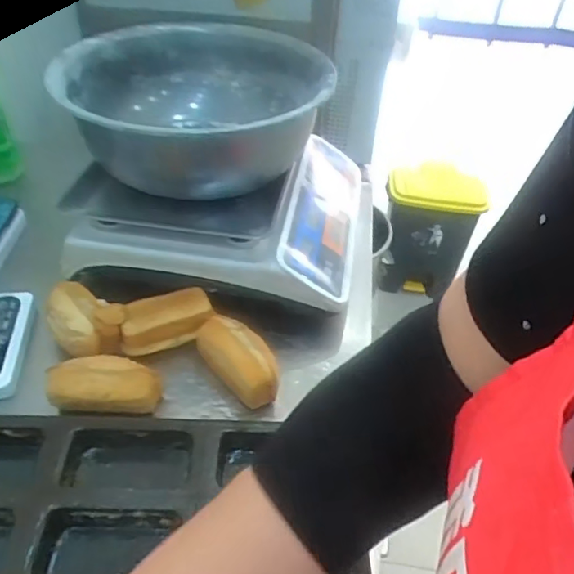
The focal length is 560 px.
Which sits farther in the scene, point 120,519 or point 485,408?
point 120,519

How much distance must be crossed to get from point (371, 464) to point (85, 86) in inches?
23.86

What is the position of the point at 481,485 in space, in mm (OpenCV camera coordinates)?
(63, 65, 181)

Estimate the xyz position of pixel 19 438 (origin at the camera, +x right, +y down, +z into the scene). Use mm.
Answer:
(-245, 139, 509)

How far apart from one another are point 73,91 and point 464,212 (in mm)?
1435

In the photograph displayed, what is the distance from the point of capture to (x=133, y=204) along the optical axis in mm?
615

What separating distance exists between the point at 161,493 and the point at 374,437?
0.22m

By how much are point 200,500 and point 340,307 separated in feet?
0.88

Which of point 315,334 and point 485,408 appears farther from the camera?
point 315,334

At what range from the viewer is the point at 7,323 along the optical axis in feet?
2.02

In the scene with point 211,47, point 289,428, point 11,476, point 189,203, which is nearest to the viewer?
point 289,428

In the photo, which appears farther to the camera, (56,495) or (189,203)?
(189,203)

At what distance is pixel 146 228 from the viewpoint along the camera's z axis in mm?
609

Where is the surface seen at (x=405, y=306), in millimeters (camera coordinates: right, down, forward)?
(449, 73, 2113)

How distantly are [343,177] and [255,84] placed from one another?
18.4 centimetres

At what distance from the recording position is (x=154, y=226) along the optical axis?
1.996 ft

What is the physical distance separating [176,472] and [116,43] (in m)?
0.55

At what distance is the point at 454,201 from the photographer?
1794 millimetres

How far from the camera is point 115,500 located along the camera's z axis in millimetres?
453

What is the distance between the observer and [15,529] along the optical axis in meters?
0.45

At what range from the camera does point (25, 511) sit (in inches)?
17.76

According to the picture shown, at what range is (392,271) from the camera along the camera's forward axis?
2.03m

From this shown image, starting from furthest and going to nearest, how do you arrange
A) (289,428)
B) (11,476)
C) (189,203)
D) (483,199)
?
(483,199)
(189,203)
(11,476)
(289,428)
